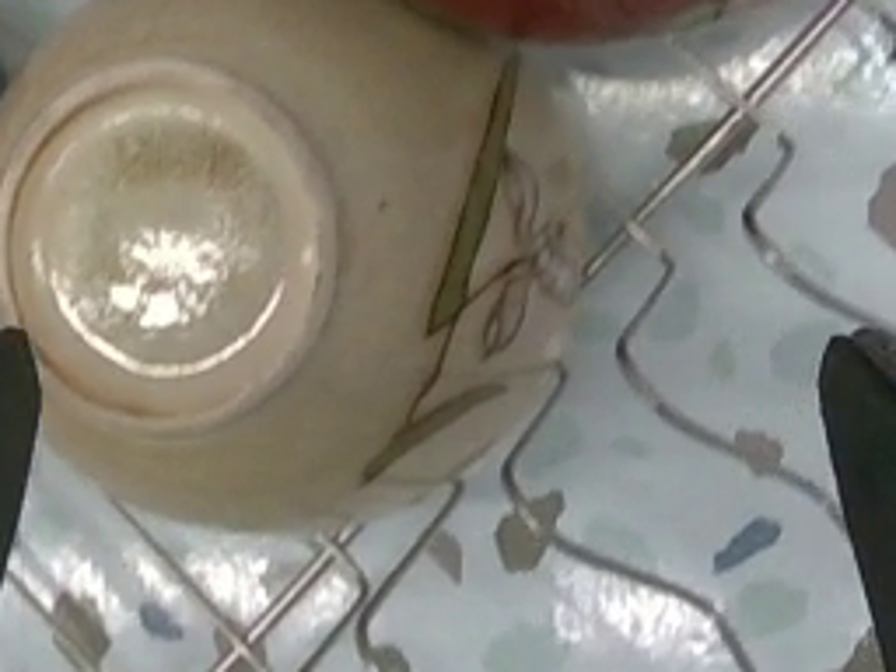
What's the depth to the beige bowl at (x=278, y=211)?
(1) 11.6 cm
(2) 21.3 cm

2

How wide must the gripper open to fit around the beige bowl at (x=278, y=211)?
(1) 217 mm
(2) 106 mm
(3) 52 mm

2

